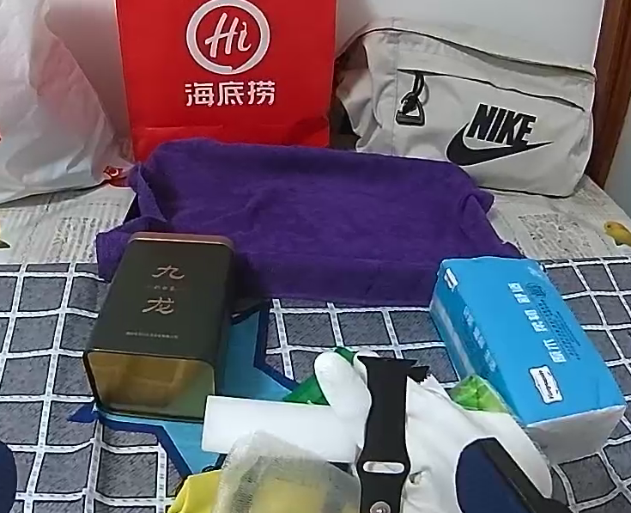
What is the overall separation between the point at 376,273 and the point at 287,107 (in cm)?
24.8

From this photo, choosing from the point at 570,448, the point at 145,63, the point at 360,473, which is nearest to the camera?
the point at 360,473

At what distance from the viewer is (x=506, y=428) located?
0.852ft

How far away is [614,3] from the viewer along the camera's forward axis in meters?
0.681

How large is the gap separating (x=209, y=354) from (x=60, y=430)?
0.381 ft

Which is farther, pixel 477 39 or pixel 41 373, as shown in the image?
pixel 477 39

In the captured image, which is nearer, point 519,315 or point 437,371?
point 519,315

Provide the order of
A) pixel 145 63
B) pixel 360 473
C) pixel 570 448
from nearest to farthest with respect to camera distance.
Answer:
pixel 360 473 → pixel 570 448 → pixel 145 63

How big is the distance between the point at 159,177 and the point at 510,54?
44.0cm

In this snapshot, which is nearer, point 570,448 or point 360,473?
point 360,473

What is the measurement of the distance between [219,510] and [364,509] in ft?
0.242

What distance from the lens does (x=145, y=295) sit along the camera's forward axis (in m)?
0.319

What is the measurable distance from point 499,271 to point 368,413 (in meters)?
0.176

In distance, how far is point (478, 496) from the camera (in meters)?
0.099

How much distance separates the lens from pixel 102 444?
290 mm

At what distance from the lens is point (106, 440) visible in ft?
0.976

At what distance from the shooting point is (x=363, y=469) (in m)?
0.254

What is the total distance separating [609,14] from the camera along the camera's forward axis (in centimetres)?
69.9

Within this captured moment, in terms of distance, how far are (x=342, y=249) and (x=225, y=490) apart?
0.914 feet

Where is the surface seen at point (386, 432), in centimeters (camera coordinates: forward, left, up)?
(26.3, -3.9, -9.1)

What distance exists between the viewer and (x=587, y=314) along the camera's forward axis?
0.441 meters

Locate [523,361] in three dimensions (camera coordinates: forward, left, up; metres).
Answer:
(0.311, -0.133, -0.063)

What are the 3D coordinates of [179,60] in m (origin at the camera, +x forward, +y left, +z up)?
(0.515, 0.136, 0.208)
